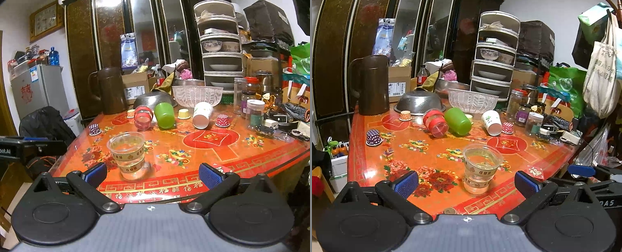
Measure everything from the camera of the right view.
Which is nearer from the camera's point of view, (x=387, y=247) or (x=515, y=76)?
(x=387, y=247)

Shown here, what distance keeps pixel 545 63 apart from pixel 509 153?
1081mm

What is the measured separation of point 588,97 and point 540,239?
34.69 inches

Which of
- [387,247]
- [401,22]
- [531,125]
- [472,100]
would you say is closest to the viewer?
[387,247]

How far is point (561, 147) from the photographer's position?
532mm

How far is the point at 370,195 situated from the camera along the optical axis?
0.255ft

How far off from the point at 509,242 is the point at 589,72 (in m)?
0.913

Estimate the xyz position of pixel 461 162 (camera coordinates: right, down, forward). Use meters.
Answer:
(-0.014, 0.090, 0.370)

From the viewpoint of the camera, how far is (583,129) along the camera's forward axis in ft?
2.948

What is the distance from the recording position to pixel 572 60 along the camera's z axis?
3.492 ft

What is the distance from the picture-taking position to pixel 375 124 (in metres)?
0.499

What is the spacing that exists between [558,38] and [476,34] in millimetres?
873

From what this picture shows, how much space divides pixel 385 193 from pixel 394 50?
4.190 ft

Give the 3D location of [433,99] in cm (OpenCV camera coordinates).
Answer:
(-15.6, -12.3, 68.4)

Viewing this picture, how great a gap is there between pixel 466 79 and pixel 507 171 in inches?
58.64

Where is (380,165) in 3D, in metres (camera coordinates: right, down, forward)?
(-0.202, 0.089, 0.306)

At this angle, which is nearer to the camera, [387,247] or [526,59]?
[387,247]

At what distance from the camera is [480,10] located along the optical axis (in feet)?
4.425

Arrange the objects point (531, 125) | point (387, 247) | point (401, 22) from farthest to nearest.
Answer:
point (401, 22) > point (531, 125) > point (387, 247)

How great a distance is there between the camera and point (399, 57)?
1094mm

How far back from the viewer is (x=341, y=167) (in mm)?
845

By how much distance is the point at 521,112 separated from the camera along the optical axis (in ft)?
2.123

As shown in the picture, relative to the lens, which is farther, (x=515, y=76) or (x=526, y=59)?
(x=515, y=76)
